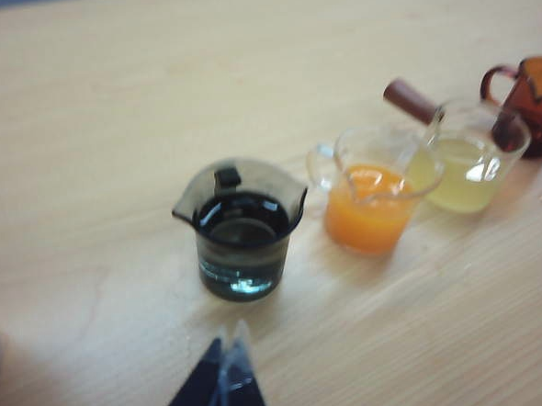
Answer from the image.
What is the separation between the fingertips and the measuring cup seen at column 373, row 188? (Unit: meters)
0.168 m
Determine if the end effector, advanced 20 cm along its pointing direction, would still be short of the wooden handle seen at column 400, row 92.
yes
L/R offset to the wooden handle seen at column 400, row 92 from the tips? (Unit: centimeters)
right 10.6 cm
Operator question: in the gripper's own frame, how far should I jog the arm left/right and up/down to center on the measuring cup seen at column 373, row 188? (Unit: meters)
right 0.070 m, down 0.038 m
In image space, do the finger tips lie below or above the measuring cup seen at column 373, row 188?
below
